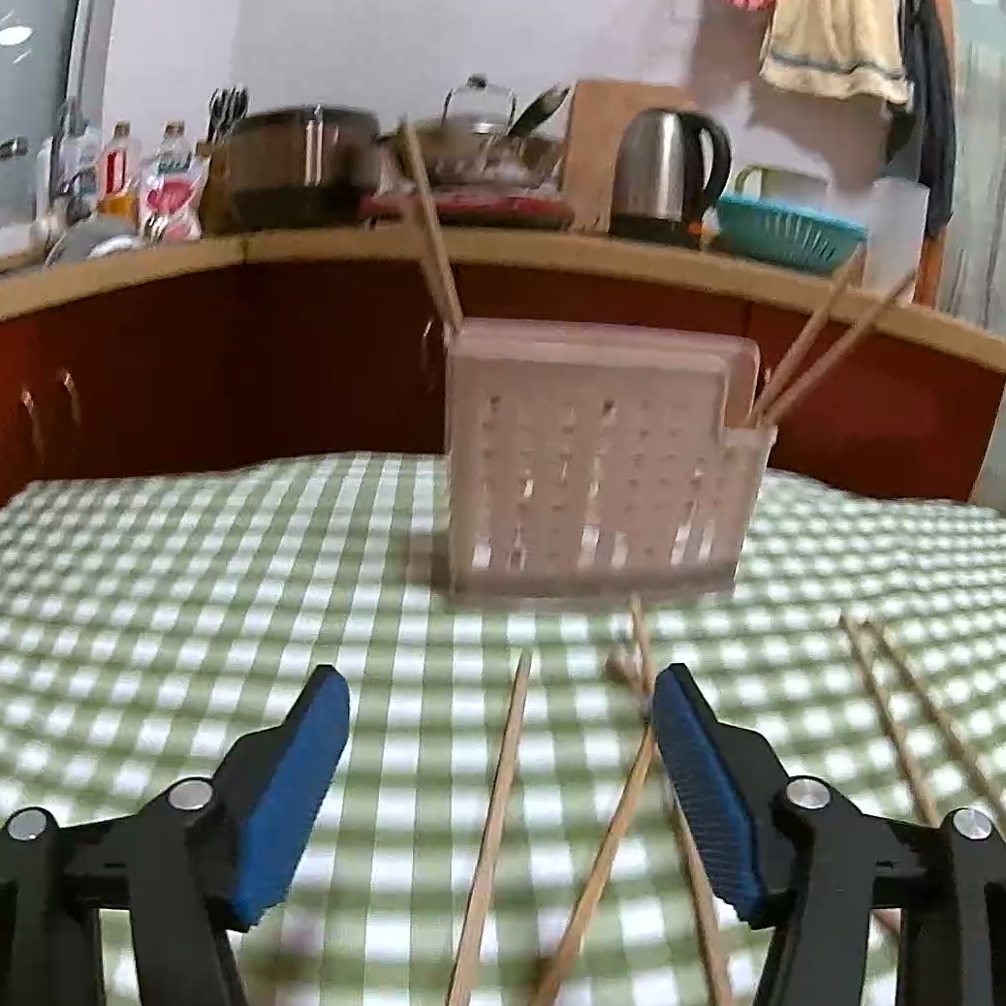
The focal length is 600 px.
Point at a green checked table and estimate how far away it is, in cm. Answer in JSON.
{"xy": [113, 602], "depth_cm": 30.6}
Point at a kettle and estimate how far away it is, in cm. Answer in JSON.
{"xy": [666, 170], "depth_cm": 75.0}
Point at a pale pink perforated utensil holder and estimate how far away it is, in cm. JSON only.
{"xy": [594, 472], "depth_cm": 29.9}
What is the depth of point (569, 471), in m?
0.296
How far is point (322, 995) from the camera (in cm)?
14.1
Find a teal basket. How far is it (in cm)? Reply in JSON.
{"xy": [791, 227], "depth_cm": 78.8}
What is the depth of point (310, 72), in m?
1.120
